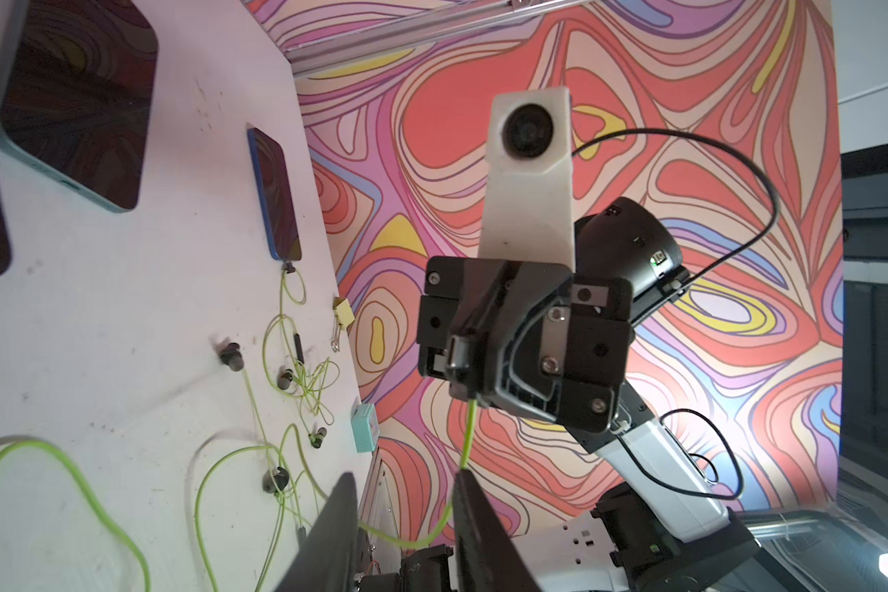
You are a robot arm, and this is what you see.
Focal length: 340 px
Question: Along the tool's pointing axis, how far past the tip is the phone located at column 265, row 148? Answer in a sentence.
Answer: The forward offset of the phone located at column 265, row 148 from the gripper's fingertips along the gripper's axis is 15.1 inches.

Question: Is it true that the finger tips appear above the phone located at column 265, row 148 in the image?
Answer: No.

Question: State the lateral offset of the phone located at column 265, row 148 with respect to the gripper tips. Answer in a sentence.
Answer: Taken left-right from the claw, the phone located at column 265, row 148 is located 6.6 inches left.

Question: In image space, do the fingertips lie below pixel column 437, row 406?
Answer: Yes.

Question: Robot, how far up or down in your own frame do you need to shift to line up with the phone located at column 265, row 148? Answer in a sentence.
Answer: In the eye-in-hand camera, the up/down gap between the gripper's aim and the phone located at column 265, row 148 is 2.1 inches up.

